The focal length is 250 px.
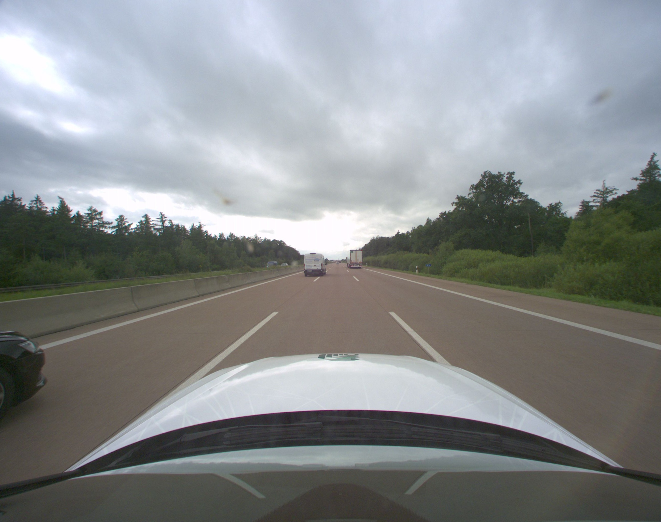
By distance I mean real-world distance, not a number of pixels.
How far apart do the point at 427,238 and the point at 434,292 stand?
72.0 m

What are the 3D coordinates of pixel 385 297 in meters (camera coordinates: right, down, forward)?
(2.06, 1.55, 10.10)

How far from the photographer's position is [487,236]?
51.8 meters

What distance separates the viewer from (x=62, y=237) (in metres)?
72.8

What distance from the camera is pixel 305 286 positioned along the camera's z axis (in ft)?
50.2

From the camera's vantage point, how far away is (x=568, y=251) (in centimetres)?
1885

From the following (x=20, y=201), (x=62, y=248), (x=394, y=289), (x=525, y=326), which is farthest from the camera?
(x=20, y=201)

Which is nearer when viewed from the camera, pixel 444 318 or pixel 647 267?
pixel 444 318

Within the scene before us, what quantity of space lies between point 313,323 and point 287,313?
161 centimetres

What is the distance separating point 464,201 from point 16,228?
351 ft

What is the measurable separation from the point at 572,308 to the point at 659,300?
264 inches

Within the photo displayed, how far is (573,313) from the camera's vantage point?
683 cm

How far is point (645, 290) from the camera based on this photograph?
417 inches

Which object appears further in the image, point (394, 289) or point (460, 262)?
point (460, 262)

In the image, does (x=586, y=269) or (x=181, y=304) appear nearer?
(x=181, y=304)

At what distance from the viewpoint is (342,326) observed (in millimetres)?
5773

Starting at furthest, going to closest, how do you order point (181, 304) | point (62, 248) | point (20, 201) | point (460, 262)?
point (20, 201)
point (62, 248)
point (460, 262)
point (181, 304)

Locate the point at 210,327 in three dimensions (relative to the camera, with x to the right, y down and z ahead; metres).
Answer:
(-2.97, 1.60, 5.88)

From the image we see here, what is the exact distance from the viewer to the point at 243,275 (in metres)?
17.5

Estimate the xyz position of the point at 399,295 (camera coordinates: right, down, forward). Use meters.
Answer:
(2.79, 1.54, 10.66)

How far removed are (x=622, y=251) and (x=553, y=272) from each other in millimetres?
5011

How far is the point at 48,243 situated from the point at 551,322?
10859 centimetres

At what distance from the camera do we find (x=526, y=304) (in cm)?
824
